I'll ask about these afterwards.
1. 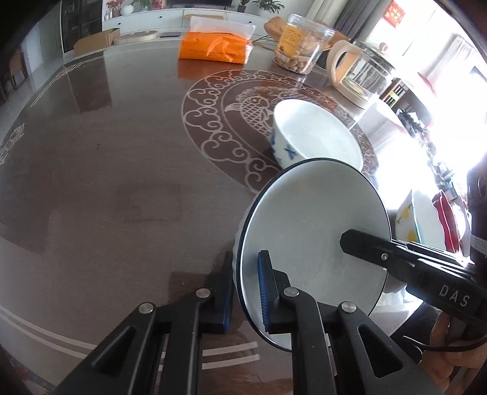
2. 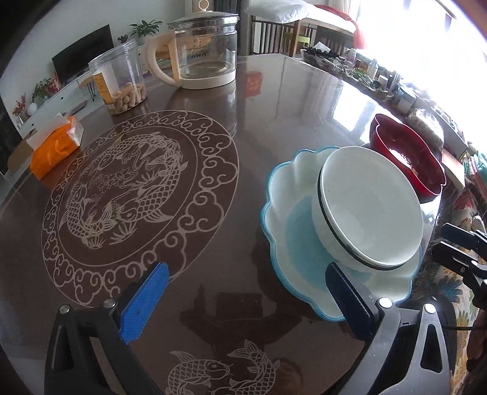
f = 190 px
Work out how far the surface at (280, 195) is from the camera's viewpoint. 16.6 centimetres.
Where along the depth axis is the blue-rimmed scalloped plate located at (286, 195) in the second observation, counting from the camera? 17.3 centimetres.
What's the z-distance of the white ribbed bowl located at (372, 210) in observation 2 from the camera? 15.0 centimetres.
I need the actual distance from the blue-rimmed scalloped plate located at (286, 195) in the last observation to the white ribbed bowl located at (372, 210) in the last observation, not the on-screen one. 8.6 centimetres.
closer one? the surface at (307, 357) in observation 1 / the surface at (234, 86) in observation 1 The surface at (307, 357) in observation 1.
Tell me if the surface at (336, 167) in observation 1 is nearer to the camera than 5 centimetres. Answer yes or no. No.
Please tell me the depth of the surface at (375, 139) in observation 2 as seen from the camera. 20.9 centimetres.
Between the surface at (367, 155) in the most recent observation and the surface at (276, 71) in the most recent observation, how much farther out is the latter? 27.5 centimetres.
